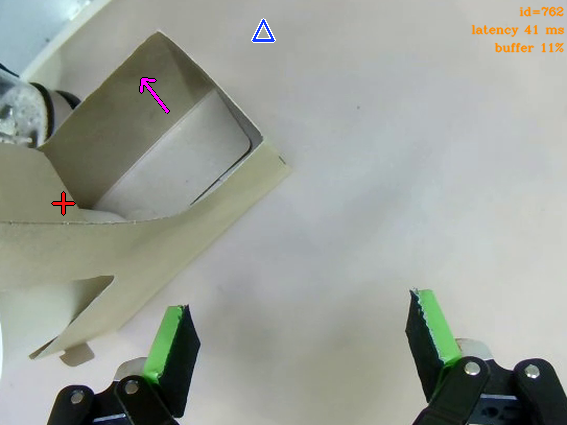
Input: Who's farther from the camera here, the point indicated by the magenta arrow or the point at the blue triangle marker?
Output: the point at the blue triangle marker
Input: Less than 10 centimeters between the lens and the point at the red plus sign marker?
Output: no
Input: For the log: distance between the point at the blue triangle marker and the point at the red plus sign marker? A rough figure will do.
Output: 18 centimeters
